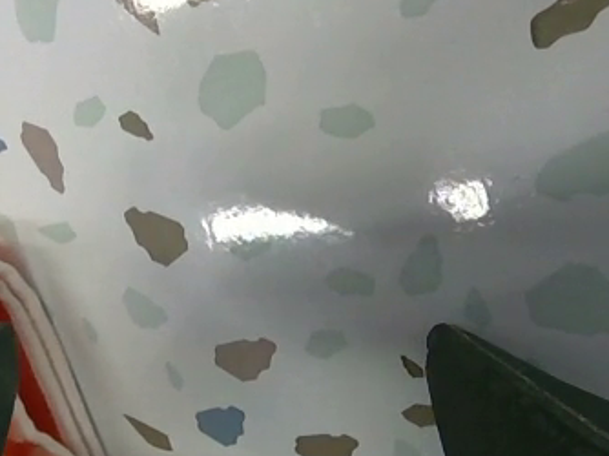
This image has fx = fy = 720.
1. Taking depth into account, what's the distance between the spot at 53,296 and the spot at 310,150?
104 millimetres
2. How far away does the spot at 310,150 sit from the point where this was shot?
152 millimetres
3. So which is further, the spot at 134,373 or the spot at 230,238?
The spot at 134,373
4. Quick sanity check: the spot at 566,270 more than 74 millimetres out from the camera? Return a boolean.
True
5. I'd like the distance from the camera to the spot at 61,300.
210 millimetres
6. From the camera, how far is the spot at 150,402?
208 millimetres
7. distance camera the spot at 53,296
211 millimetres
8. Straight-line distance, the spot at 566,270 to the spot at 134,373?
125 millimetres
